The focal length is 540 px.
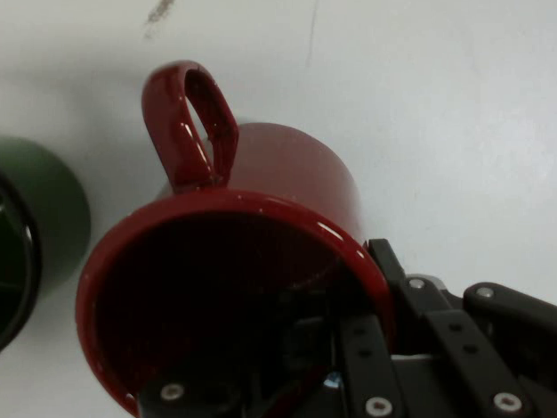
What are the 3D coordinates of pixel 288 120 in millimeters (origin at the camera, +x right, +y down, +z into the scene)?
(5, -43, 260)

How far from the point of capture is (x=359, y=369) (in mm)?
106

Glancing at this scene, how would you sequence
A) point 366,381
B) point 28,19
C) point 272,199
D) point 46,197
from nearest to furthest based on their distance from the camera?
point 366,381 < point 272,199 < point 46,197 < point 28,19

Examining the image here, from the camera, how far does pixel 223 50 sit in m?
0.25

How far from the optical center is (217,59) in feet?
0.83

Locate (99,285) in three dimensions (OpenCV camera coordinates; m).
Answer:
(-0.048, 0.021, 0.146)

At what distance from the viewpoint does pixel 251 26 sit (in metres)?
0.25

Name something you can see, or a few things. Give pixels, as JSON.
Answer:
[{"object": "red mug", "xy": [248, 252]}]

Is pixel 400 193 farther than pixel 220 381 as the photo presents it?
Yes

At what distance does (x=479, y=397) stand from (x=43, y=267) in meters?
0.16

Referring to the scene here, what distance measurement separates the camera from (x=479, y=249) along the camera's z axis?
27.3 cm

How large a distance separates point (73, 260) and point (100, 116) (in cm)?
6.9

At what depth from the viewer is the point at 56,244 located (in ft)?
0.70

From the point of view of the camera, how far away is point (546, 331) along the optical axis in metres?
0.13

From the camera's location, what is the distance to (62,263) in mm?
228

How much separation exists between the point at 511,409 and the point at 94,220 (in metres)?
0.22

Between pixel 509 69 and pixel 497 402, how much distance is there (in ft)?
0.68

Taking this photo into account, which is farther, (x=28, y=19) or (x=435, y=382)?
(x=28, y=19)
